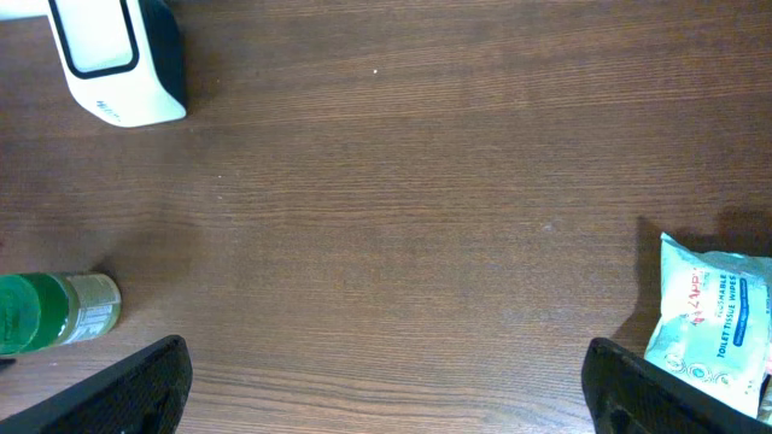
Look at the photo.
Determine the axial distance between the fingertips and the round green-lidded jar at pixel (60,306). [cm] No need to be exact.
19 cm
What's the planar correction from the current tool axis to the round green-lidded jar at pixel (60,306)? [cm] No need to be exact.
27 cm left / 14 cm down
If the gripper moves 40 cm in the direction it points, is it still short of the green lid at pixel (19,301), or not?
no
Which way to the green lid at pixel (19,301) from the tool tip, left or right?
left
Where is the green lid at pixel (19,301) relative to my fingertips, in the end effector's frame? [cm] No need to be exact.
30 cm left / 12 cm down / 18 cm forward
